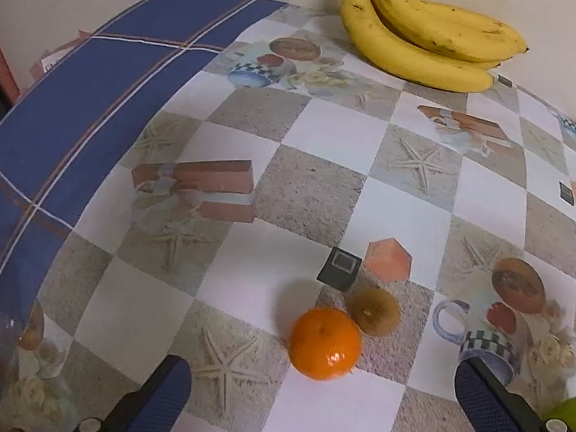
The orange seen at (x=325, y=340) measures 4 cm across.
